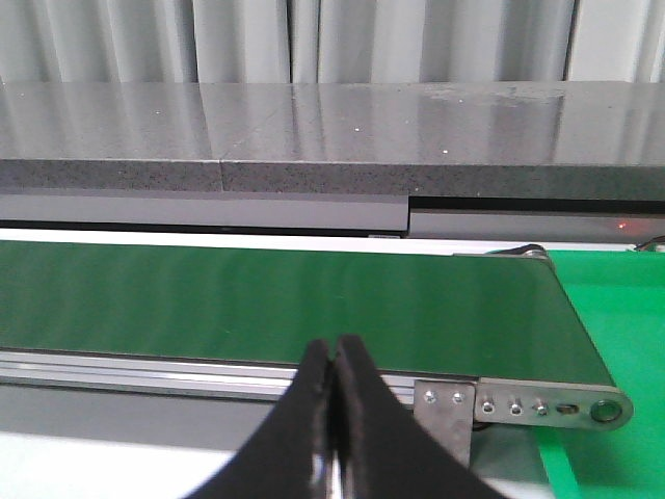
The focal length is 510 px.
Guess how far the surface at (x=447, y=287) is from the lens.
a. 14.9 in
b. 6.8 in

a.

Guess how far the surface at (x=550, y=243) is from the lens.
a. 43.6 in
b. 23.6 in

b.

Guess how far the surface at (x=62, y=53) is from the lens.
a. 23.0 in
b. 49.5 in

b.

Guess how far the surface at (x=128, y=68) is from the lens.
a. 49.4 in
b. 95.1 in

a.

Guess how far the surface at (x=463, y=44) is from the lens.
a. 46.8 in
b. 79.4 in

a.

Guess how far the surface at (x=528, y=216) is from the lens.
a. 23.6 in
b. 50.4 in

a.

